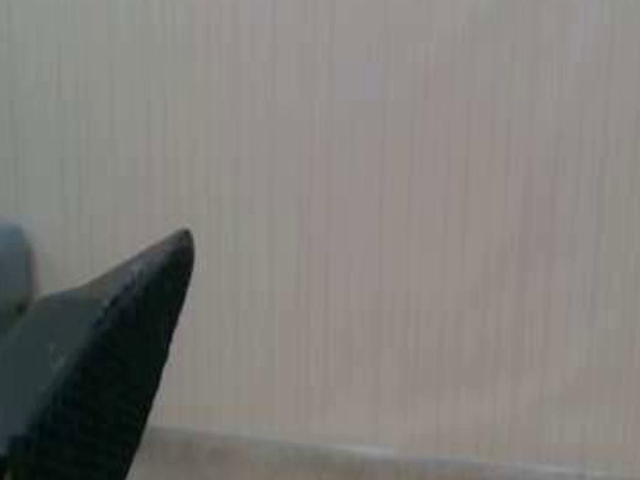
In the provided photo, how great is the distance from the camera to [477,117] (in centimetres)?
90.5

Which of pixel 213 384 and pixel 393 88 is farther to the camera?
pixel 213 384

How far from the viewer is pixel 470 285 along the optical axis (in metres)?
0.951

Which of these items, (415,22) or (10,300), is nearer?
(415,22)

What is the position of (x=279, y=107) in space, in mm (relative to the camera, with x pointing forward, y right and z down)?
(979, -65, -165)

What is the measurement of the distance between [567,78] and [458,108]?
6.89 inches

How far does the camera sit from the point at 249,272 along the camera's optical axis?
103.7 cm

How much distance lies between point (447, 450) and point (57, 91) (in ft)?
2.723

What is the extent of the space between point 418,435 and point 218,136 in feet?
1.713

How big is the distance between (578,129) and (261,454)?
68.0 centimetres

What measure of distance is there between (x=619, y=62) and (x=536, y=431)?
48.1 cm

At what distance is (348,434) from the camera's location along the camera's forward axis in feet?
3.421

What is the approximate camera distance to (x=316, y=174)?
0.983 m

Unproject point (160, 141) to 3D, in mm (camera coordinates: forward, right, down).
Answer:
(1037, -272, -128)

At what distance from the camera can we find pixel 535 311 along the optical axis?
3.058 feet

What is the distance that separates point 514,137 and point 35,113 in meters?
0.830

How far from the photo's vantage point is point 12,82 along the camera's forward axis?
108.3 cm

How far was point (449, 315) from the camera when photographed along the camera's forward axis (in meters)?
0.967

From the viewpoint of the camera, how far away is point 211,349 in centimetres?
107.7

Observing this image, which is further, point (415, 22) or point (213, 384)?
point (213, 384)

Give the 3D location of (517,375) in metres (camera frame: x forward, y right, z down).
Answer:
(0.956, 0.337, 0.175)
